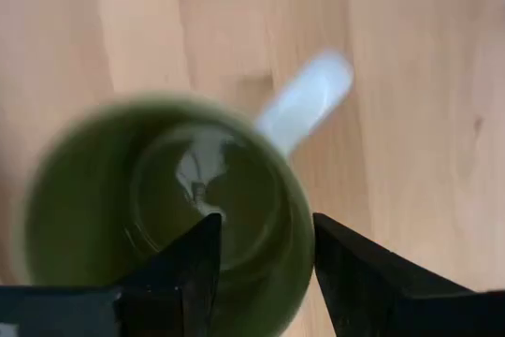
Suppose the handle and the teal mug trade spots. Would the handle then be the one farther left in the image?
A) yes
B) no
A

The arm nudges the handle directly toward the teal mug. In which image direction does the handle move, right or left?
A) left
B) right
A

